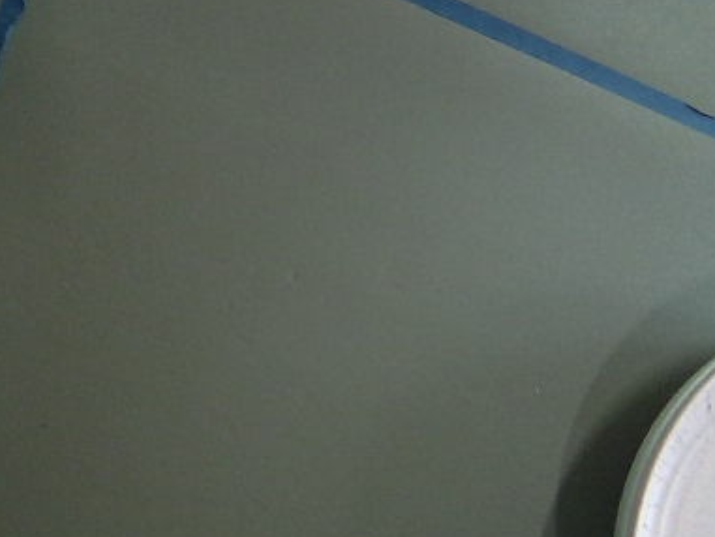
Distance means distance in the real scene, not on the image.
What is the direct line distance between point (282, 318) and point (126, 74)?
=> approximately 119 mm
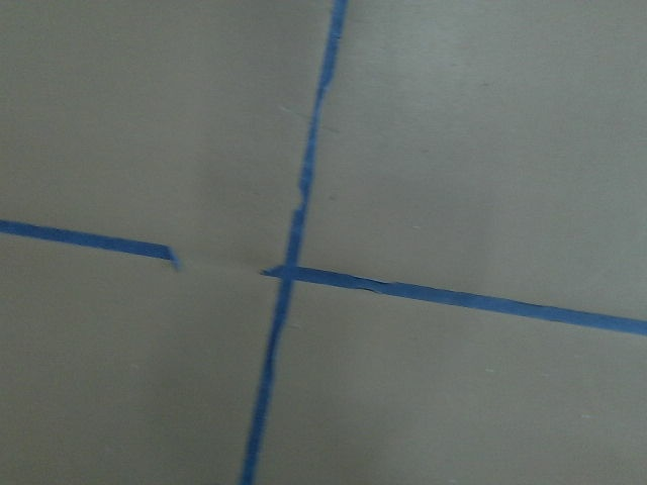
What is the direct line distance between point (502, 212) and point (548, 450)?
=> approximately 167 mm
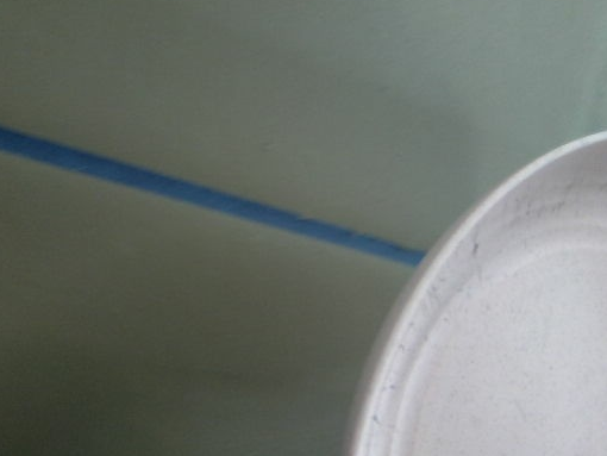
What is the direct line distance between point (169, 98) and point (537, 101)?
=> approximately 224 mm
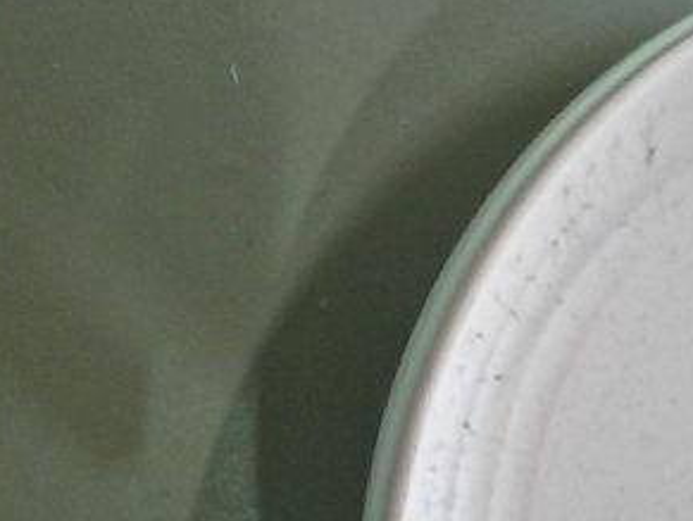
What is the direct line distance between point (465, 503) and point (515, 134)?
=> approximately 69 mm
